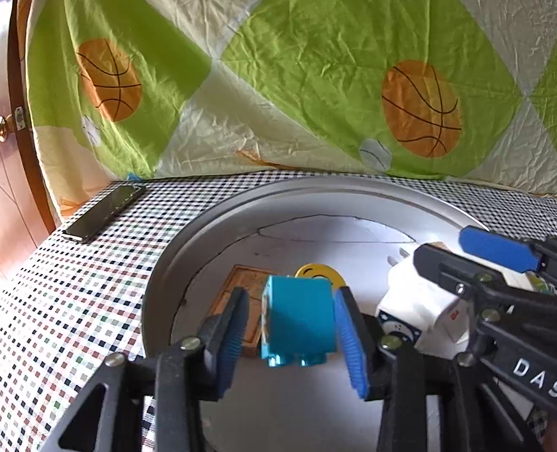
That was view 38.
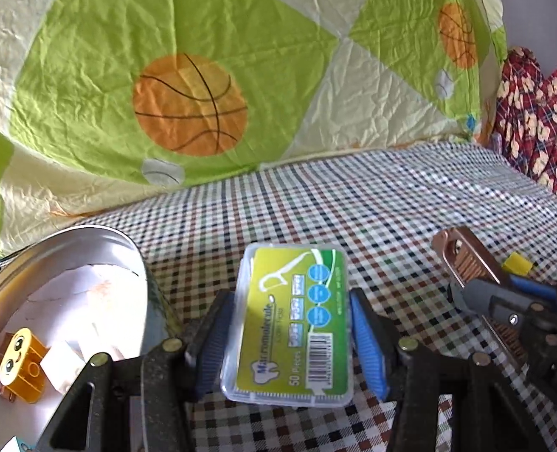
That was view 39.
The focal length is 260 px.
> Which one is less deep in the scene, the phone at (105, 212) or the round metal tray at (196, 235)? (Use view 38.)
the round metal tray
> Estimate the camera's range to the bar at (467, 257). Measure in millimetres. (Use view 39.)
~118 mm
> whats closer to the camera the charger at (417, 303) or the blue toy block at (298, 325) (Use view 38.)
the blue toy block
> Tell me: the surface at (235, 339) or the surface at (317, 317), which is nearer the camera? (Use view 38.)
the surface at (235, 339)
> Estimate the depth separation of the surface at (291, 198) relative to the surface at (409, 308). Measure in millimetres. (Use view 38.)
~126 mm
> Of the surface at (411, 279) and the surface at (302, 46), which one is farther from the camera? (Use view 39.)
the surface at (302, 46)
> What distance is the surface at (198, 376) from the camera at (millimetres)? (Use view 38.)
~66 mm
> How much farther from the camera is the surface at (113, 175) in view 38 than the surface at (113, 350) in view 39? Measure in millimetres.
320 mm
